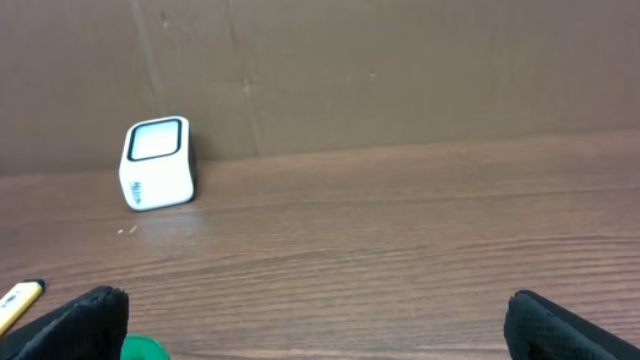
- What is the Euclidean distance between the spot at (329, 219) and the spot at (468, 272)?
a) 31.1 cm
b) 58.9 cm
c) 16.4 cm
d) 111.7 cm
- c)
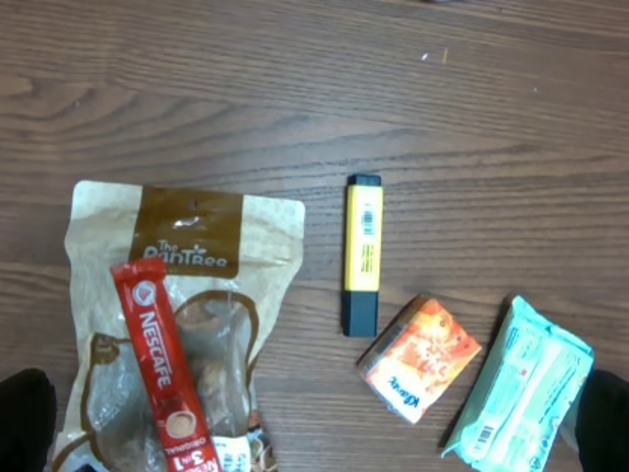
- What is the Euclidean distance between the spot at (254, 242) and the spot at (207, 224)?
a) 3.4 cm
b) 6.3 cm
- a)
